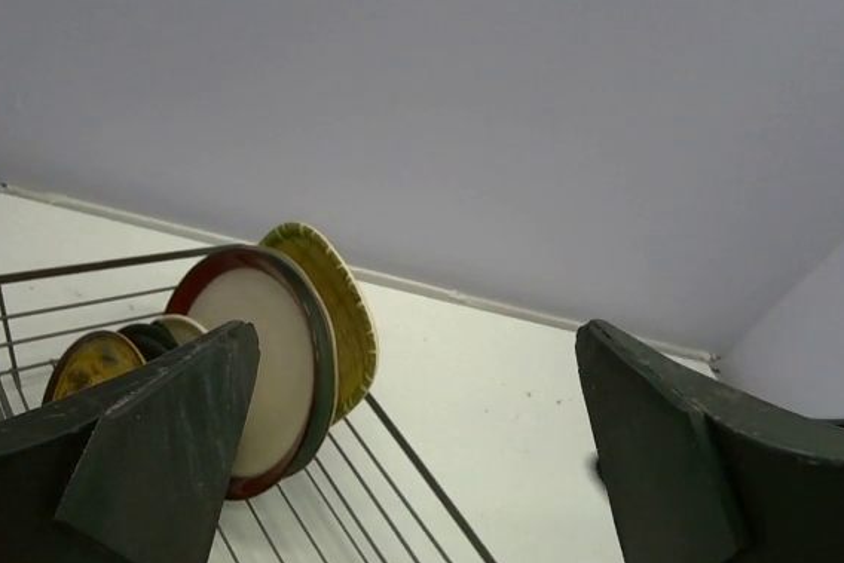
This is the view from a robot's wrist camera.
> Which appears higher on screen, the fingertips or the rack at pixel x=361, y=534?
the fingertips
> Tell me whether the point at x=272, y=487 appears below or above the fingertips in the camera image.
below
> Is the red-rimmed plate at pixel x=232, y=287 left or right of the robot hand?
left
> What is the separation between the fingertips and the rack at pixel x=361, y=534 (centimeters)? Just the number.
43.4
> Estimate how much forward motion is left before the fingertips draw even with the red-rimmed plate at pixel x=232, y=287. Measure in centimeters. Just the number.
21.2
